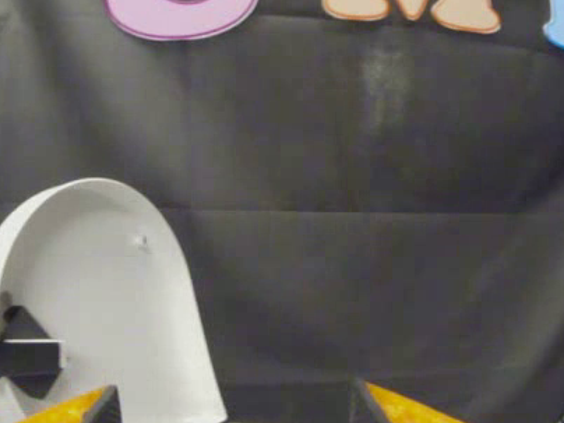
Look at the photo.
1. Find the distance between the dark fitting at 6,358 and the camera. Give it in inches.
9.7 inches
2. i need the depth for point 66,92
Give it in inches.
26.7 inches
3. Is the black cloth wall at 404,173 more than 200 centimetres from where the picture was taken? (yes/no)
No
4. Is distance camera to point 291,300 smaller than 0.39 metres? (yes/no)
No
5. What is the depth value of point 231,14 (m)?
0.677 metres
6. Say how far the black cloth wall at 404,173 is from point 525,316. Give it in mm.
475 millimetres
